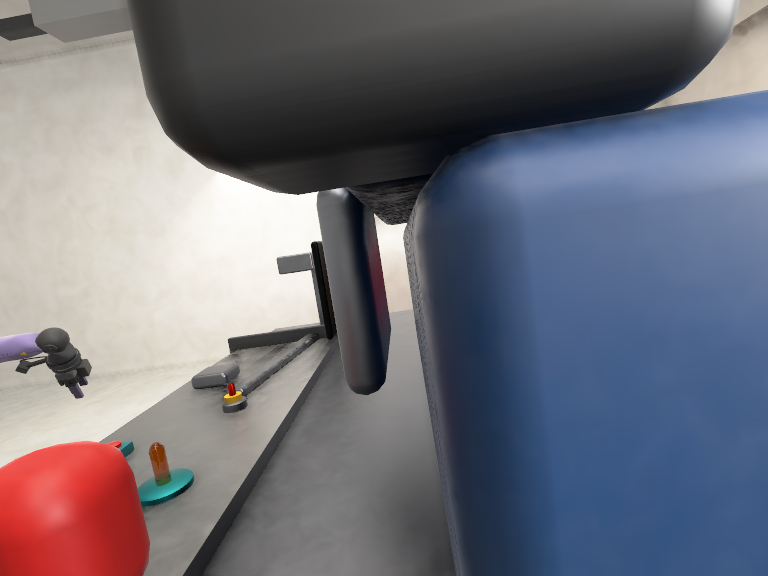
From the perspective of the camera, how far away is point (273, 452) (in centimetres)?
92.8

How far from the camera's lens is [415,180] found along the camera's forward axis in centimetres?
37.9

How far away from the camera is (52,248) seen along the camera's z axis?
17.975 ft

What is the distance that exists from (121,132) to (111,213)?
1.068 m

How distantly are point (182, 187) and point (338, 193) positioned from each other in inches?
213.48

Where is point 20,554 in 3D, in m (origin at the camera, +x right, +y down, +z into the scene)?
(-0.367, 0.269, 0.404)

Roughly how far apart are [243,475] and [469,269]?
768 mm

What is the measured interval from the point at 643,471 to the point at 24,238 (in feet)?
24.084

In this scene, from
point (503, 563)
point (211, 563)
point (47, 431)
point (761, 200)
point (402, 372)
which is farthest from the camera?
point (47, 431)

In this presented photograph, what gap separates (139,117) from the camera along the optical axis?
17.105 ft

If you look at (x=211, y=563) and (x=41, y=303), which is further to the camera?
(x=41, y=303)

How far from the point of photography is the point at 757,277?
7.15 inches

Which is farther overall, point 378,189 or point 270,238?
point 270,238

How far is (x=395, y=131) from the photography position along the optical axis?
0.669 feet

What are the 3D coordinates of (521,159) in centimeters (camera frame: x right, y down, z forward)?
(6.5, -6.1, 18.9)

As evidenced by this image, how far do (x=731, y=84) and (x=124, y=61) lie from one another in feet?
22.727

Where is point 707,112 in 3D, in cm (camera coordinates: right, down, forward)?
(15.5, -8.4, 19.2)

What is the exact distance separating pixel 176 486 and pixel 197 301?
5.203 meters

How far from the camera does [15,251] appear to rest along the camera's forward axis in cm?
550.6

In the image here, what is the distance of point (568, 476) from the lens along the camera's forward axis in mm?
197

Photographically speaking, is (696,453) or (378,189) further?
(378,189)

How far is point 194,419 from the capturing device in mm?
1117

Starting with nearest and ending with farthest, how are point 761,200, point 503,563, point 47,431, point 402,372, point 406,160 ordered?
point 761,200, point 503,563, point 406,160, point 402,372, point 47,431
